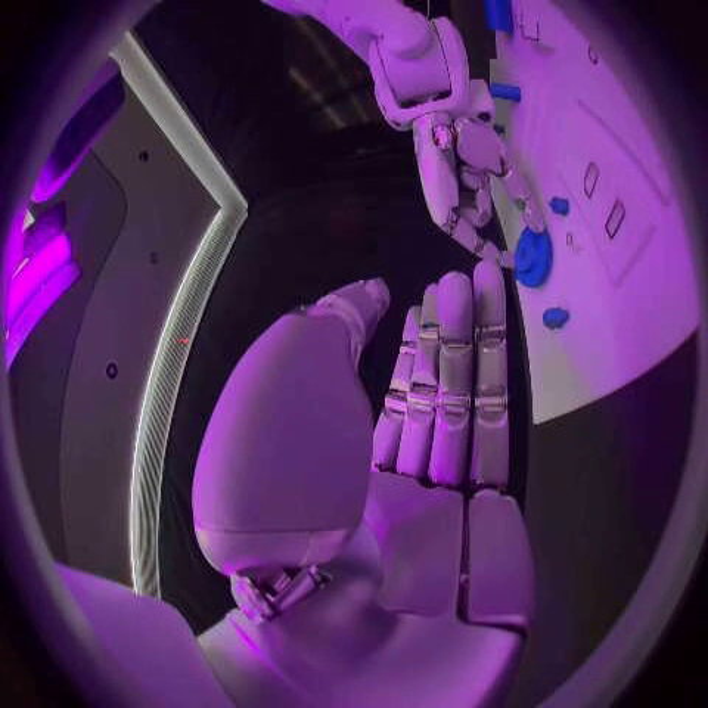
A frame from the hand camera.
Looking at the surface at (250, 337) and the surface at (205, 198), what sits nearer the lens is the surface at (250, 337).
Looking through the camera, the surface at (227, 180) is about 97.6 cm away.
Between the surface at (227, 180) and the surface at (208, 202), the distance is 20.1 cm.
The surface at (224, 195) is at a depth of 99.2 cm.
As the crow flies, the surface at (224, 195) to the surface at (220, 173) is 12.5 cm.
